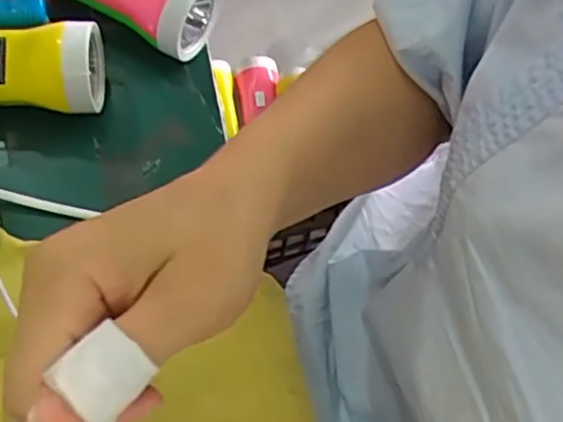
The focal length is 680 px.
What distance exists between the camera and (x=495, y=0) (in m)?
0.305

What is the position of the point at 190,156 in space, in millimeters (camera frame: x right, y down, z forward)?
(-57, -34, 424)

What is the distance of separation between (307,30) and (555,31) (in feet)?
2.303

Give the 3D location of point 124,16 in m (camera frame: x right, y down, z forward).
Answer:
(-0.101, -0.125, 0.431)

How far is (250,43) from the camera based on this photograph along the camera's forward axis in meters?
0.931

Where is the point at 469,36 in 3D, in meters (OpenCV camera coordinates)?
(0.085, -0.080, 0.317)

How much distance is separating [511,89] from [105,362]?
7.49 inches

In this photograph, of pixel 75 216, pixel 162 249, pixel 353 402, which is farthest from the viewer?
pixel 353 402

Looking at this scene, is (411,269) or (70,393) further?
(411,269)

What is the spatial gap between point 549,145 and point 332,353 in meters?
0.270

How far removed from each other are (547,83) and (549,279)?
7.3 cm

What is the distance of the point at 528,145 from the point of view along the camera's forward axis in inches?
10.54

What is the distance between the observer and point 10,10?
40.9 cm

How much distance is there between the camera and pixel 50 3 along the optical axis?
43.2 cm

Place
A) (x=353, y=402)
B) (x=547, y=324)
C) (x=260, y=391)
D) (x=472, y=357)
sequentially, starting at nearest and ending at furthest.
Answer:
(x=547, y=324), (x=472, y=357), (x=260, y=391), (x=353, y=402)

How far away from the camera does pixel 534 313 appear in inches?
10.15

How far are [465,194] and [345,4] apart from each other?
2.280ft

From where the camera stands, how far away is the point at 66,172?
0.402 meters

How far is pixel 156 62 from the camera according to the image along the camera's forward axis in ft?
1.437

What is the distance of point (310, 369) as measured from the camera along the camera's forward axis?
0.488 meters

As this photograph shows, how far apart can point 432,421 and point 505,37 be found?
0.629 ft

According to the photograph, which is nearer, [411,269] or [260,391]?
[260,391]
